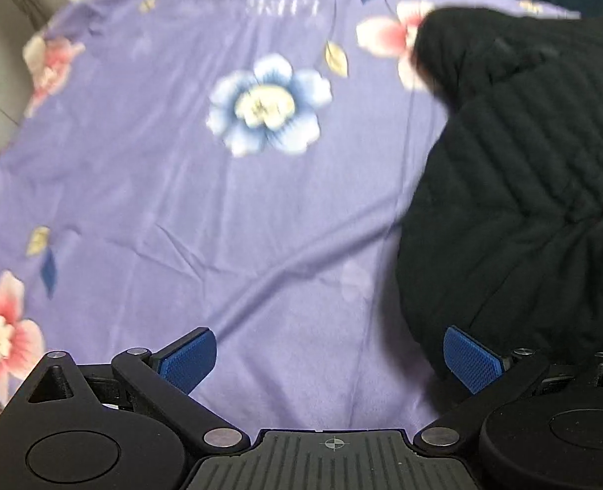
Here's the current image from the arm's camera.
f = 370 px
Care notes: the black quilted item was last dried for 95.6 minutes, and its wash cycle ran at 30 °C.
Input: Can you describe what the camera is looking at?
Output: The camera looks down on a purple cloth printed with flowers and small leaves. A black quilted piece of fabric lies on the right side. A dark gripper with two blue-padded fingers reaches in from the bottom of the view.
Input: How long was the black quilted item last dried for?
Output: 95.6 minutes
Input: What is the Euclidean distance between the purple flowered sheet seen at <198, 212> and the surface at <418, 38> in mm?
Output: 320
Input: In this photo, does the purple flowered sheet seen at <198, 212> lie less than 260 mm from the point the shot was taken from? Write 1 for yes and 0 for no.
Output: 0
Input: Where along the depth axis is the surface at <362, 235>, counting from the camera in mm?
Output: 340
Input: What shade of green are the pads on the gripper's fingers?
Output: They aren't green; they're blue.
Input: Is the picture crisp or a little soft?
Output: A little soft, especially the fabric
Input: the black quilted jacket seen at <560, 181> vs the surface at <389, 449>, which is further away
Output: black quilted jacket seen at <560, 181>
